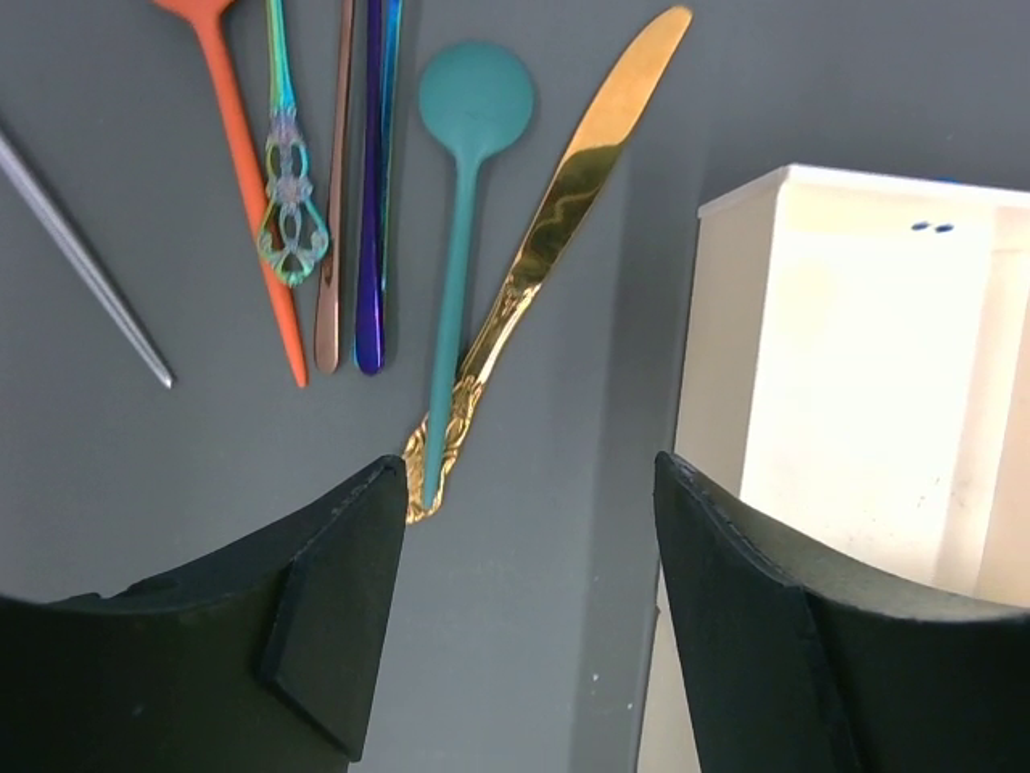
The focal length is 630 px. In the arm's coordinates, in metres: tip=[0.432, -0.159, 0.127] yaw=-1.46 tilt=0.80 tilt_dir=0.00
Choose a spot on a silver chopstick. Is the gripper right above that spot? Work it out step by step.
Silver chopstick: pixel (26, 186)
Spot straight below the gripper: (502, 414)
Error right in the image ≈ -0.172 m
Error up in the image ≈ 0.087 m
Image right, in the arm's axes = (cos(yaw), sin(yaw)) = (cos(-1.46), sin(-1.46)) = (0.111, -0.994)
Image up, in the arm's axes = (-sin(yaw), cos(yaw)) = (0.994, 0.111)
Move = error right × image right + error up × image up = -0.172 × (0.111, -0.994) + 0.087 × (0.994, 0.111) = (0.067, 0.181) m
New position = tip + move = (0.432, -0.159) + (0.067, 0.181) = (0.499, 0.022) m
Distance to move = √(0.067² + 0.181²) = 0.193 m
Lined up (within 0.02 m)? 0.193 ≥ 0.02, so no
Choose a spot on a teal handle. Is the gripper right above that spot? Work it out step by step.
Teal handle: pixel (453, 306)
Spot straight below the gripper: (502, 414)
Error right in the image ≈ -0.019 m
Error up in the image ≈ 0.042 m
Image right, in the arm's axes = (cos(yaw), sin(yaw)) = (cos(-1.46), sin(-1.46)) = (0.111, -0.994)
Image up, in the arm's axes = (-sin(yaw), cos(yaw)) = (0.994, 0.111)
Move = error right × image right + error up × image up = -0.019 × (0.111, -0.994) + 0.042 × (0.994, 0.111) = (0.040, 0.024) m
New position = tip + move = (0.432, -0.159) + (0.040, 0.024) = (0.472, -0.135) m
Distance to move = √(0.040² + 0.024²) = 0.047 m
Lined up (within 0.02 m)? 0.047 ≥ 0.02, so no
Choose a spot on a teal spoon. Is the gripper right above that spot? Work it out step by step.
Teal spoon: pixel (477, 97)
Spot straight below the gripper: (502, 414)
Error right in the image ≈ -0.009 m
Error up in the image ≈ 0.117 m
Image right, in the arm's axes = (cos(yaw), sin(yaw)) = (cos(-1.46), sin(-1.46)) = (0.111, -0.994)
Image up, in the arm's axes = (-sin(yaw), cos(yaw)) = (0.994, 0.111)
Move = error right × image right + error up × image up = -0.009 × (0.111, -0.994) + 0.117 × (0.994, 0.111) = (0.115, 0.022) m
New position = tip + move = (0.432, -0.159) + (0.115, 0.022) = (0.547, -0.137) m
Distance to move = √(0.115² + 0.022²) = 0.117 m
Lined up (within 0.02 m)? 0.117 ≥ 0.02, so no
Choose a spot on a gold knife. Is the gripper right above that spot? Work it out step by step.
Gold knife: pixel (620, 100)
Spot straight below the gripper: (502, 414)
Error right in the image ≈ 0.046 m
Error up in the image ≈ 0.121 m
Image right, in the arm's axes = (cos(yaw), sin(yaw)) = (cos(-1.46), sin(-1.46)) = (0.111, -0.994)
Image up, in the arm's axes = (-sin(yaw), cos(yaw)) = (0.994, 0.111)
Move = error right × image right + error up × image up = 0.046 × (0.111, -0.994) + 0.121 × (0.994, 0.111) = (0.125, -0.032) m
New position = tip + move = (0.432, -0.159) + (0.125, -0.032) = (0.557, -0.191) m
Distance to move = √(0.125² + (-0.032)²) = 0.129 m
Lined up (within 0.02 m)? 0.129 ≥ 0.02, so no
